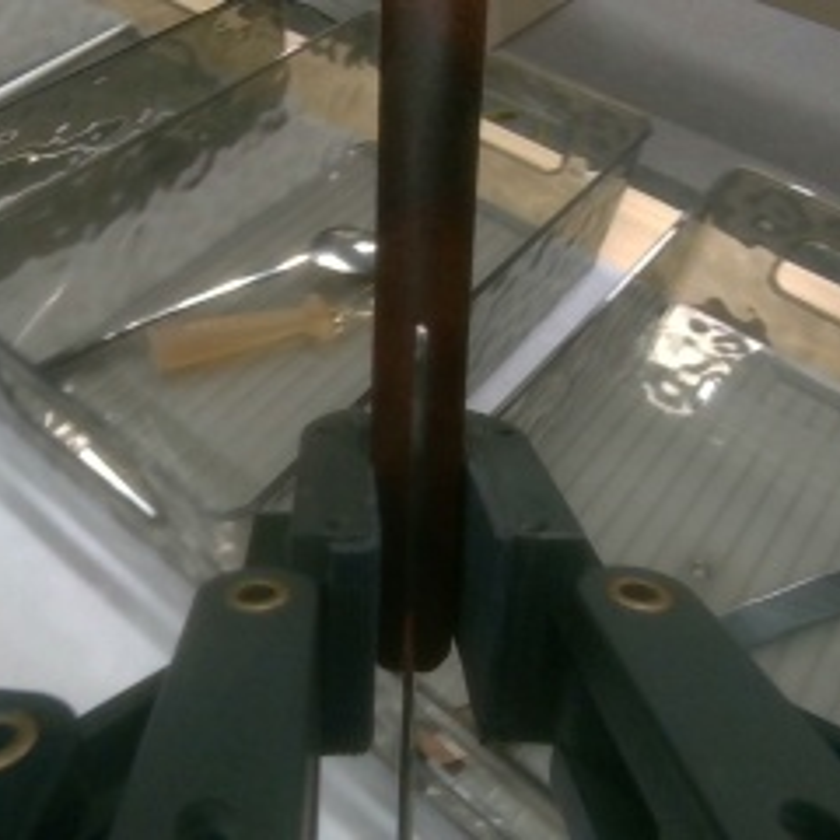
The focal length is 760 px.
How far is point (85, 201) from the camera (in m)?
0.30
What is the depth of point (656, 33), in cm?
193.8
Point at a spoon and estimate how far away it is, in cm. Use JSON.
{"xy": [341, 250], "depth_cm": 37.6}
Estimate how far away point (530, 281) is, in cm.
30.0
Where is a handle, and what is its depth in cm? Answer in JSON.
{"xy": [197, 341], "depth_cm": 31.8}
